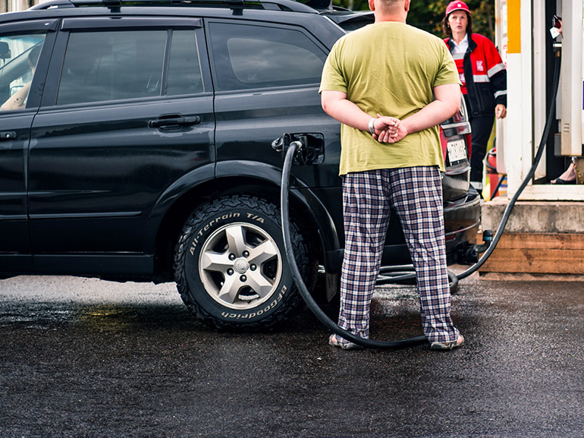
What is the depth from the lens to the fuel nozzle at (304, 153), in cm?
552.3
